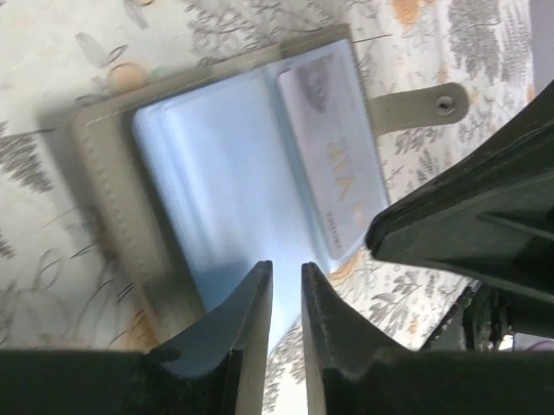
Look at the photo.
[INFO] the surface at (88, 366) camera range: 3 centimeters.
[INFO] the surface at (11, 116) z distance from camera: 11 centimeters.
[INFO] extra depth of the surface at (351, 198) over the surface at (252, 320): 12 centimeters.
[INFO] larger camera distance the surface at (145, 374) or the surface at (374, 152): The surface at (374, 152).
